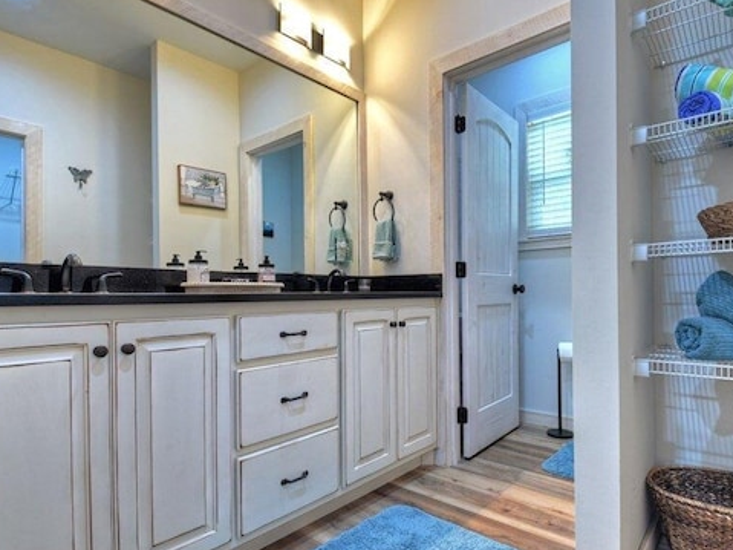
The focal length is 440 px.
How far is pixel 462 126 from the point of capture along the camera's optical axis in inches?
90.7

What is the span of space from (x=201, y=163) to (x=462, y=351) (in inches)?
61.3

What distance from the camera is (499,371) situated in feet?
8.37

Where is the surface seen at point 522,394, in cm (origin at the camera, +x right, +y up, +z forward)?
(106, -80, 287)

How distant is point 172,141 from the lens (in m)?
1.94

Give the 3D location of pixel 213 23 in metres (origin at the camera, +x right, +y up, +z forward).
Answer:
(-0.67, 1.11, 2.02)

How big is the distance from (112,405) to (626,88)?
1619mm

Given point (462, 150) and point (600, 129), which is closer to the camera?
point (600, 129)

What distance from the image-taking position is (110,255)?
68.0 inches

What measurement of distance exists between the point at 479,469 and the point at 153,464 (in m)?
1.53

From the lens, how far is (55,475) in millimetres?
1091

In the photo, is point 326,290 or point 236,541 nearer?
point 236,541

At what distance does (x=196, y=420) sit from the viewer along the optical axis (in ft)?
4.39

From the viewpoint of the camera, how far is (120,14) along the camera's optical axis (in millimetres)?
1787

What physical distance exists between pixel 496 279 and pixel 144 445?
1.92 meters

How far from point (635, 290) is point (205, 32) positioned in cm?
203

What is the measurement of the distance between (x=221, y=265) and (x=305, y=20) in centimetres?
140

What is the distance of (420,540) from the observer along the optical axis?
1535 mm

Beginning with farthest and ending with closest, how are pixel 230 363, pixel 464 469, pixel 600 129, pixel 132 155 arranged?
pixel 464 469 > pixel 132 155 > pixel 230 363 > pixel 600 129

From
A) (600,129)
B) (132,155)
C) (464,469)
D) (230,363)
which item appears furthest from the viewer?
(464,469)

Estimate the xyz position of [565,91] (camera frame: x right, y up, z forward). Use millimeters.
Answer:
(1268, 1163, 2695)

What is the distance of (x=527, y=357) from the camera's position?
9.40ft

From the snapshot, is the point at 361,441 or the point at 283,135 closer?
the point at 361,441
